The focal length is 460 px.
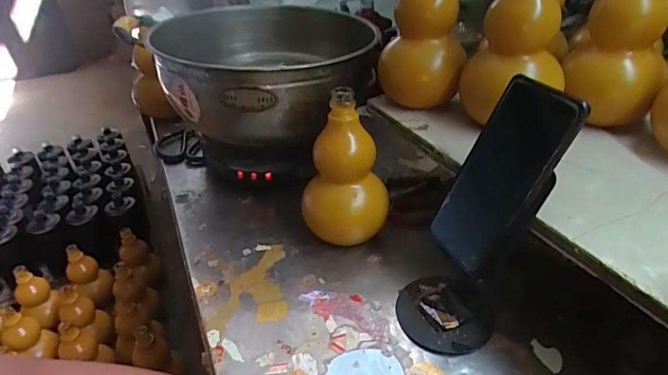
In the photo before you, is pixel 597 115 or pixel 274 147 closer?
pixel 597 115

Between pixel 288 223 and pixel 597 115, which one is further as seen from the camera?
pixel 288 223

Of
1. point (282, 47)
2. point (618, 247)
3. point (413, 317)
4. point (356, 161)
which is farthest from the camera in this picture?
point (282, 47)

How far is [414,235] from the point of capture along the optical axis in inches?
23.10

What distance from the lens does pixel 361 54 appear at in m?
0.560

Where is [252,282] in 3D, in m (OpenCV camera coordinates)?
(-0.087, 0.101, 0.487)

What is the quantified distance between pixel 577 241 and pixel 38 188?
4.325 ft

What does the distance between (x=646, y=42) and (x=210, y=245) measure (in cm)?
50.8

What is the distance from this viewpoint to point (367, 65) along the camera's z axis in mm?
599

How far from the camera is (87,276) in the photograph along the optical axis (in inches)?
41.67

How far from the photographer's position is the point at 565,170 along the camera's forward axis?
1.375 ft

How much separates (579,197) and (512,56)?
161 millimetres

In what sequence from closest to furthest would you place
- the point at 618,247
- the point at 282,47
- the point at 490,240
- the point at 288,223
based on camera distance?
the point at 618,247 → the point at 490,240 → the point at 288,223 → the point at 282,47

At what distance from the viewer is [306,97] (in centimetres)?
54.4

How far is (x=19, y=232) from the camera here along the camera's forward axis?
109.8 cm

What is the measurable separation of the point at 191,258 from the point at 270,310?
0.408 ft

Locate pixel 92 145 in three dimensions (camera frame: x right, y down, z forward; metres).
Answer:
(-0.730, -0.126, 1.383)

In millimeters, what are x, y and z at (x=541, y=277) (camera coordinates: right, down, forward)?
(206, 90, 453)

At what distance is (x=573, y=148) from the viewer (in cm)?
44.4

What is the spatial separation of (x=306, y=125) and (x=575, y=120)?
32.4cm

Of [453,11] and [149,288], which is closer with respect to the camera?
[453,11]

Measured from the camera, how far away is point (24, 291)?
100.9 cm

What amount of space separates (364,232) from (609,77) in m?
0.300
